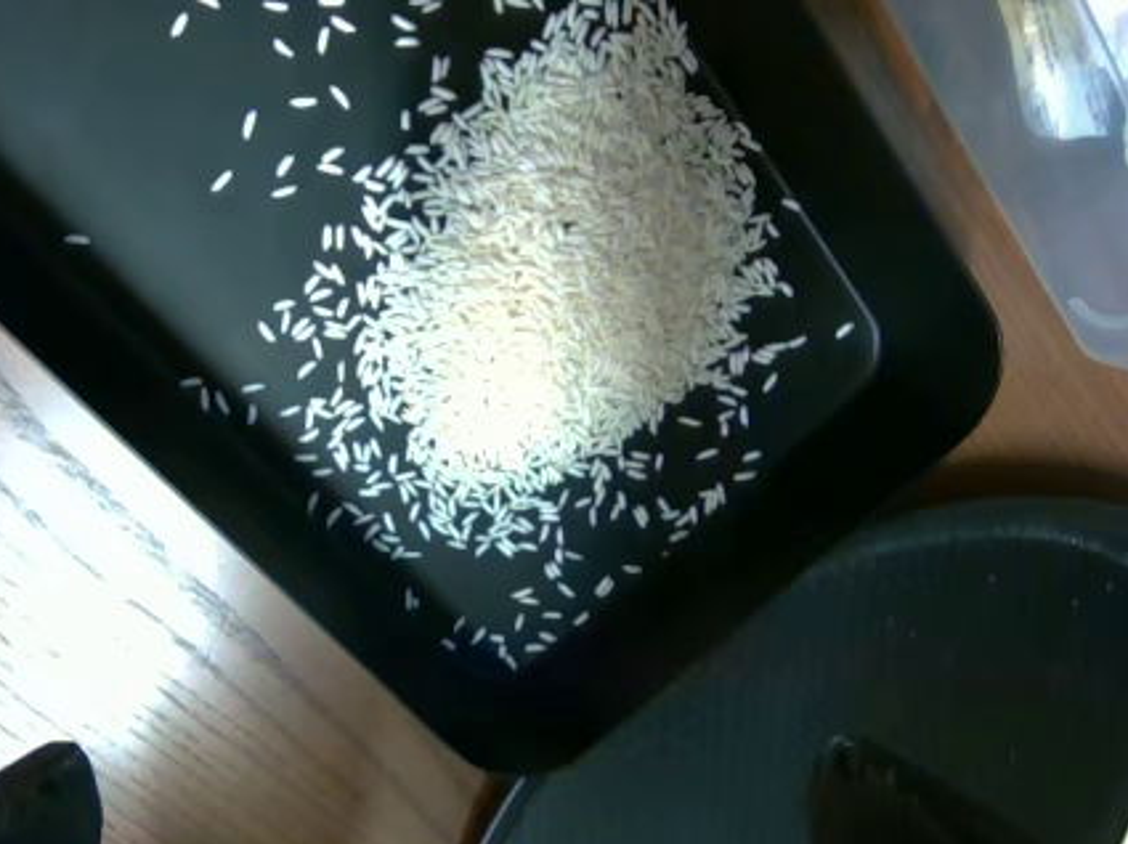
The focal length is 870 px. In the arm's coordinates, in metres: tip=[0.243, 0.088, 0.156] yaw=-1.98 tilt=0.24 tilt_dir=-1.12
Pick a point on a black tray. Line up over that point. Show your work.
Black tray: pixel (11, 118)
Spot straight below the gripper: (370, 440)
Offset right in the picture ~ -0.089 m
Offset up in the picture ~ 0.087 m
Picture right, in the arm's axes = (cos(yaw), sin(yaw)) = (cos(-1.98), sin(-1.98)) = (-0.398, -0.917)
Picture up, in the arm's axes = (-sin(yaw), cos(yaw)) = (0.917, -0.398)
Move = offset right * picture right + offset up * picture up = -0.089 * (-0.398, -0.917) + 0.087 * (0.917, -0.398) = (0.115, 0.047) m
Target = tip + move = (0.243, 0.088) + (0.115, 0.047) = (0.358, 0.135) m
Length of the move = sqrt(0.115**2 + 0.047**2) = 0.124 m
Lined up already (within 0.02 m)? 0.124 >= 0.02, so no
